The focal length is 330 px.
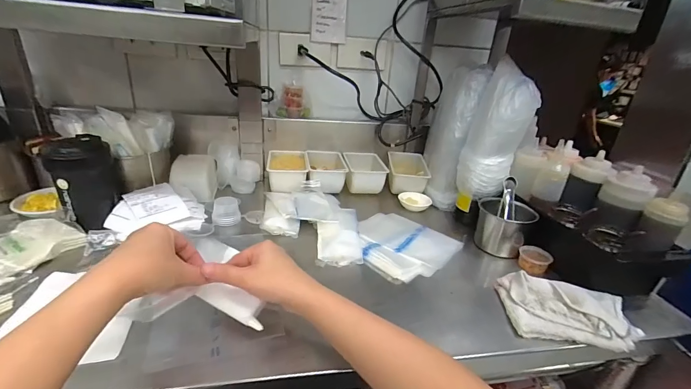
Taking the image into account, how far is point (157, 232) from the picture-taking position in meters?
0.344

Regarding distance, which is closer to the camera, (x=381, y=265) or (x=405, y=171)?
(x=381, y=265)

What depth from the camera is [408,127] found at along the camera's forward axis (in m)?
0.846

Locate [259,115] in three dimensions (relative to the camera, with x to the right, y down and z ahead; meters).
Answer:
(-0.198, -0.181, 0.755)

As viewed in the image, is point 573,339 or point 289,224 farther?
point 289,224

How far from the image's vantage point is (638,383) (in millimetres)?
544

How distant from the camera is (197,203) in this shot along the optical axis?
0.655 metres

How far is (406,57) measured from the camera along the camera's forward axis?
2.593ft

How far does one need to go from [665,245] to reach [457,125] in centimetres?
37.4

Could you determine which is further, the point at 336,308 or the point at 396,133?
the point at 396,133

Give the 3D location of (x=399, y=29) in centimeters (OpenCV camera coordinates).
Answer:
(13.1, -39.8, 79.6)

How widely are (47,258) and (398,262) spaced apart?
0.513 metres

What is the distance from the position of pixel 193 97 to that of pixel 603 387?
99.5 centimetres

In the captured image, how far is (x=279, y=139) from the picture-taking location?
2.646 feet

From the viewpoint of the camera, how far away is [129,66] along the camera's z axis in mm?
723

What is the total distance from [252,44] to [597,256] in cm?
72.2

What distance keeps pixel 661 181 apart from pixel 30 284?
1824 mm

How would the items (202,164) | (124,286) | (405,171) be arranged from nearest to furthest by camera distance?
1. (124,286)
2. (202,164)
3. (405,171)

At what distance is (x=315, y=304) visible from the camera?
341mm

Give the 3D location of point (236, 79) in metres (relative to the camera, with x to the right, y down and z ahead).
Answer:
(-0.233, -0.245, 0.703)

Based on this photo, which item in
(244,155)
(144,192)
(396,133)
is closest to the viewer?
(144,192)

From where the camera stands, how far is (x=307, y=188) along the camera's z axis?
724 millimetres

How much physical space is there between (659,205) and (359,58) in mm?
621
